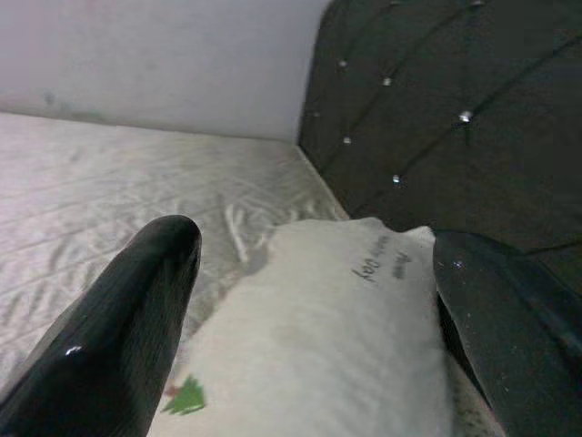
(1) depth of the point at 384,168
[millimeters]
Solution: Approximately 813 mm
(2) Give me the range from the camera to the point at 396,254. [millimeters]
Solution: Approximately 559 mm
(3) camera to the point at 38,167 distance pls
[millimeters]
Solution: Approximately 882 mm
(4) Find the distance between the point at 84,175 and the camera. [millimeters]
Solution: Approximately 889 mm
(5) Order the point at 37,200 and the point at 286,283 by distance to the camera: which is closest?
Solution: The point at 286,283
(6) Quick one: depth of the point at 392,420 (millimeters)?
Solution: Approximately 327 mm
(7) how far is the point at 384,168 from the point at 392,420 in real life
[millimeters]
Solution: Approximately 575 mm
